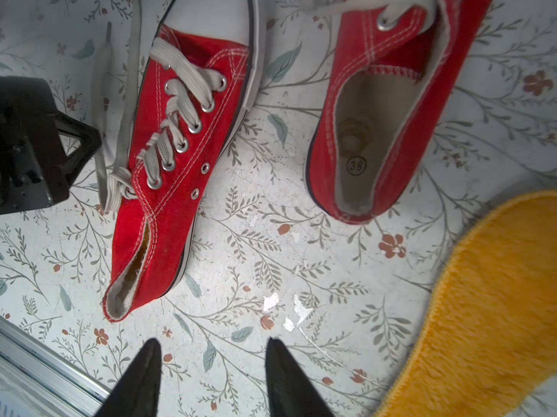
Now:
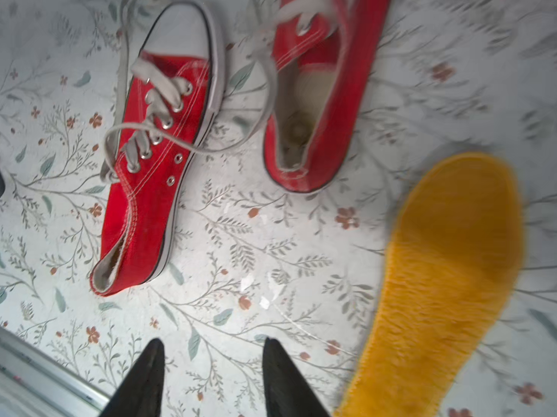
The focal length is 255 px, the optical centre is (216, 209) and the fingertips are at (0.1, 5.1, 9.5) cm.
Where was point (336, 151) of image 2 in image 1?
[401, 179]
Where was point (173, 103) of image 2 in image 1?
[202, 101]
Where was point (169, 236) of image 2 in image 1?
[187, 249]
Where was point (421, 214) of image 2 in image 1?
[483, 254]
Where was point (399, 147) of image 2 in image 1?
[466, 171]
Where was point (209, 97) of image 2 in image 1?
[245, 94]
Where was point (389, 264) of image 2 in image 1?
[436, 303]
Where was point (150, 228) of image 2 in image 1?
[170, 247]
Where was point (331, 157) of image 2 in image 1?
[396, 187]
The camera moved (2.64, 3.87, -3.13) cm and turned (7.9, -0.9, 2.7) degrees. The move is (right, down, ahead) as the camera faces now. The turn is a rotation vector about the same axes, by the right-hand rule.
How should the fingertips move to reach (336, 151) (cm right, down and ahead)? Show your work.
Same point in image 1: (401, 179)
Lens distortion: small
Without the rotation = (401, 179) rotated by (-7.9, 0.9, -2.7) degrees = (405, 205)
Disparity in x = 405 - 336 = 69 px
Pixels from centre = 405 - 216 = 189 px
Depth = (focal length × move right - pixels from centre × move ahead) / disparity = (255 × 2.64 - 189 × (-3.13)) / 69 = (673.2 - (-591.57)) / 69 = 1264.77 / 69 = 18.3 cm
Right of the camera ≈ 8.6 cm
Down from the camera ≈ -3.9 cm
From the fingertips = (right, down, depth) - fingertips = (8.6, -3.9, 18.3) - (0.1, 5.1, 9.5) = (8.5, -9.0, 8.8) cm
Between the fingers? no
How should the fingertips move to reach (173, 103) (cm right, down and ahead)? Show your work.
Same point in image 1: (202, 101)
Lens distortion: small
Without the rotation = (202, 101) rotated by (-7.9, 0.9, -2.7) degrees = (203, 141)
Disparity in y = 141 - 103 = 38 px
Pixels from centre = 141 - 209 = -68 px
Depth = (focal length × move down - pixels from centre × move ahead) / disparity = (255 × 3.87 - (-68) × (-3.13)) / 38 = (986.85 - 212.84) / 38 = 774.01 / 38 = 20.4 cm
Right of the camera ≈ -3.5 cm
Down from the camera ≈ -7.9 cm
From the fingertips = (right, down, depth) - fingertips = (-3.5, -7.9, 20.4) - (0.1, 5.1, 9.5) = (-3.6, -13.0, 10.9) cm
Between the fingers? no
